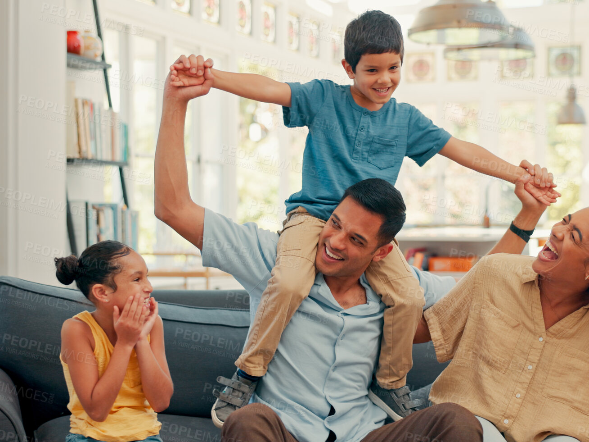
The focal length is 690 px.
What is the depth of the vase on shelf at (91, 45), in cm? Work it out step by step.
Edge pixels: (91, 32), (91, 59)
Physical size ≈ 13.7 cm
Size in the image = 59 - 32 = 27 px
Distance from the camera = focal length × physical size / size in the image = 690 × 13.7 / 27 = 350.1 cm
